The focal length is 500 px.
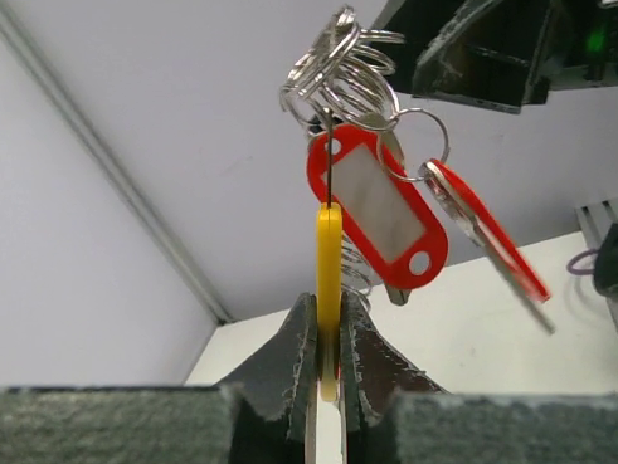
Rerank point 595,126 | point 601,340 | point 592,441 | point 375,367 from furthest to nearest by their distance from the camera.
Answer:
1. point 595,126
2. point 601,340
3. point 375,367
4. point 592,441

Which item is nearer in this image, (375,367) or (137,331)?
(375,367)

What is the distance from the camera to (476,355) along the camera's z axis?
0.610 m

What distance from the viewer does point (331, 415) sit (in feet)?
0.300

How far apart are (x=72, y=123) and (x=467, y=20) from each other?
84.8 cm

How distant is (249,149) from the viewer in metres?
0.842

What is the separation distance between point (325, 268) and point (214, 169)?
79.7 cm

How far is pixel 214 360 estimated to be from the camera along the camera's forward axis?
91.4 centimetres

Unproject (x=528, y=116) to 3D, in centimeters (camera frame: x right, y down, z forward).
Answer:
(31.6, -16.7, 69.8)

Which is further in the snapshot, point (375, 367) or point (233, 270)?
point (233, 270)

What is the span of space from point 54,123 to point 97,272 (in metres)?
0.268

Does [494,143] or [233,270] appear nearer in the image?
[494,143]

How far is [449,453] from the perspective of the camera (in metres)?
0.031

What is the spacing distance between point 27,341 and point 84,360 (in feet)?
0.309

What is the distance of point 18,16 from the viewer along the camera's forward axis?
2.754ft

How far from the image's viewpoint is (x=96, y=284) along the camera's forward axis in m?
0.838

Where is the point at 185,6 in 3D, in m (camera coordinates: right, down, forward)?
(-0.182, -0.334, 0.747)

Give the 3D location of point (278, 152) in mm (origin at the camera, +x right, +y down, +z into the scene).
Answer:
(-49, -132, 832)

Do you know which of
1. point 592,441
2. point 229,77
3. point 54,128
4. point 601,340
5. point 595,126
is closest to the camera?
point 592,441

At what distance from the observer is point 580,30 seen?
0.318m

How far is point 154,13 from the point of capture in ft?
2.518

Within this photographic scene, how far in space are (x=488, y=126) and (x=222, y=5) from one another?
0.430 metres

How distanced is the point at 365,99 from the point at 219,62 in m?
0.690
